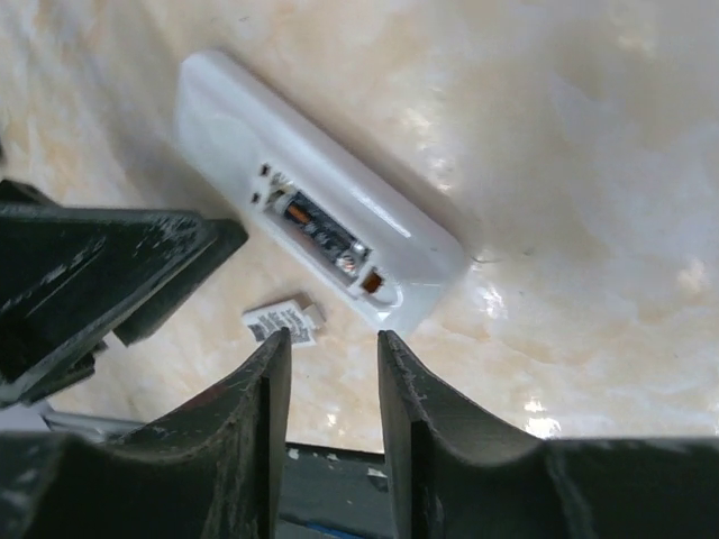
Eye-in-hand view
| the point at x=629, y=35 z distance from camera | 4.7 inches |
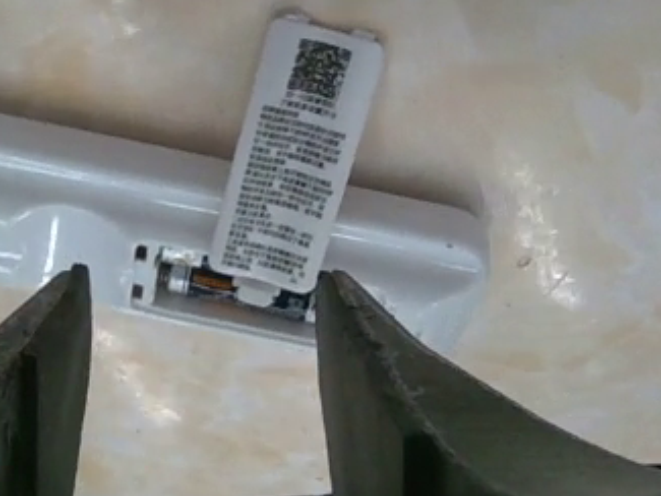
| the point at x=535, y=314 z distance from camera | 9.1 inches |
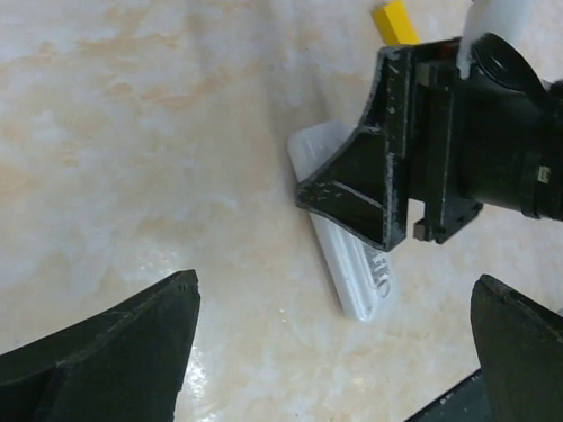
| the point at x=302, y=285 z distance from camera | 12.2 inches |
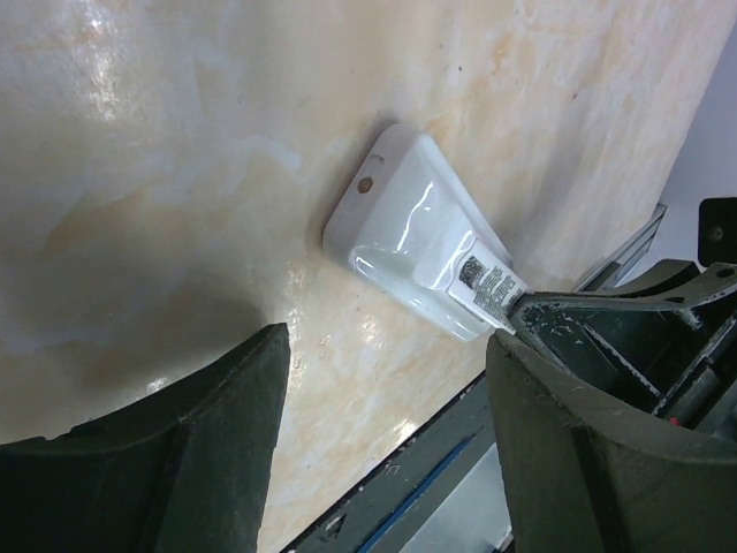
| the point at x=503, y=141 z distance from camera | 8.7 inches |
